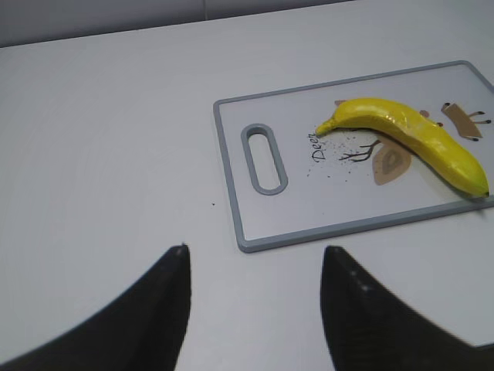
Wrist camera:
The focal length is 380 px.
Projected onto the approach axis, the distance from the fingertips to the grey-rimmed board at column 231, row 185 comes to 29.0 centimetres.
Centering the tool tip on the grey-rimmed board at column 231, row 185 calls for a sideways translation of 2.3 centimetres to the left.
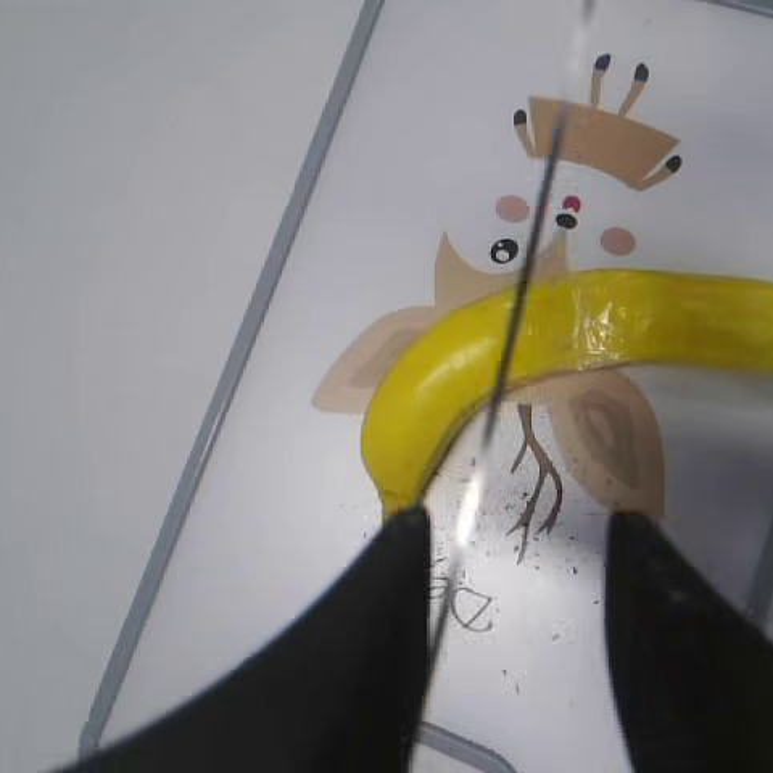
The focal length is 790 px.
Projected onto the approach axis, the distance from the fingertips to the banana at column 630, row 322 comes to 15.4 centimetres.
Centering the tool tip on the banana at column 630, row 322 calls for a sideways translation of 3.9 centimetres to the right.
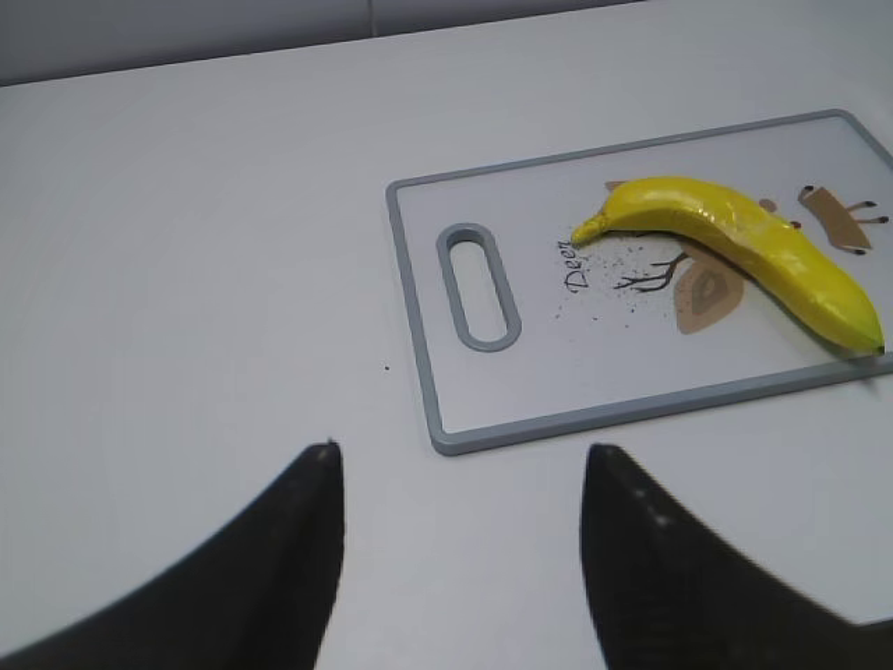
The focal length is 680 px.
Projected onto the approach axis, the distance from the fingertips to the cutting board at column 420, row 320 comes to 30.1 centimetres.
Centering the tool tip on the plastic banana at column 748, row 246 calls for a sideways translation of 17.7 centimetres to the right.
